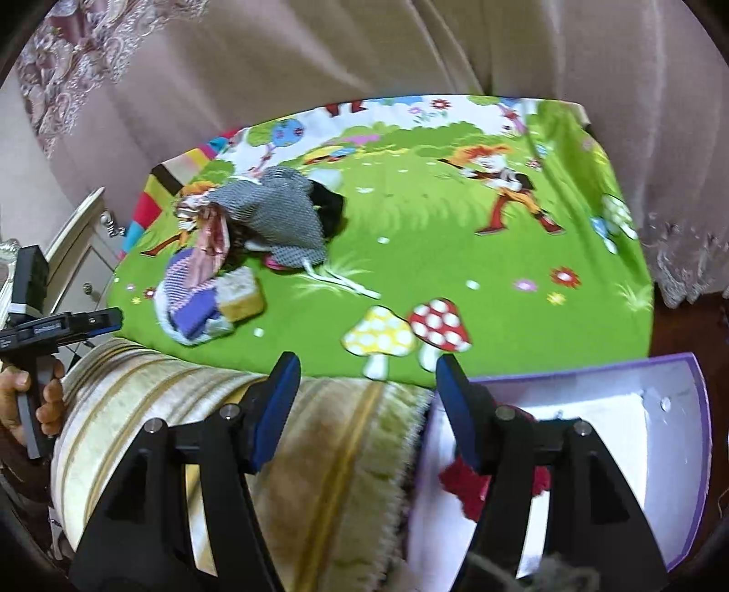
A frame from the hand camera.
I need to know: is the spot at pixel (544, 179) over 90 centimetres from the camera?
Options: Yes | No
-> No
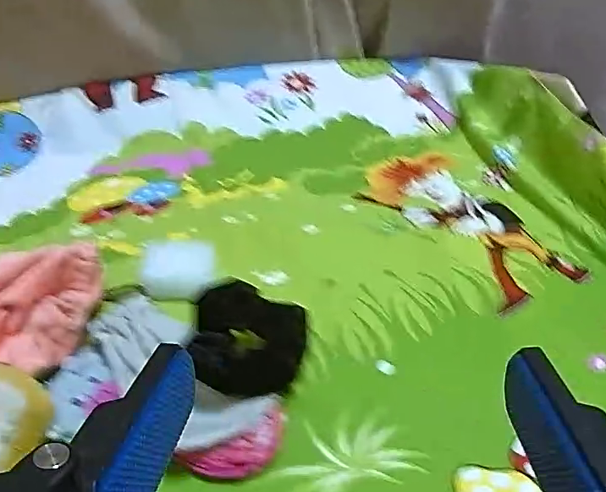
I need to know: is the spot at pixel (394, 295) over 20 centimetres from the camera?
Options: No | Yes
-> Yes
